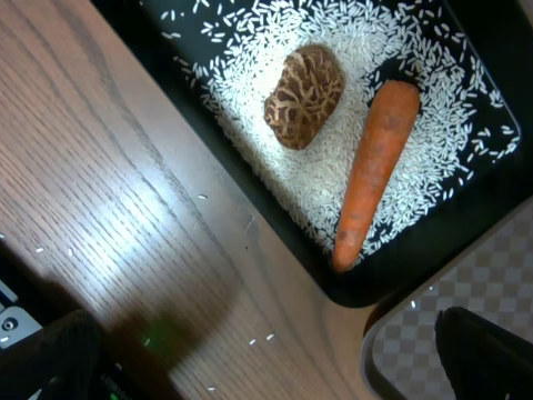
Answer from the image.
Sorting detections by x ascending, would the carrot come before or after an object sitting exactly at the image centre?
After
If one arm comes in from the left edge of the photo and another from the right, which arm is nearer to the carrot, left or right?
Right
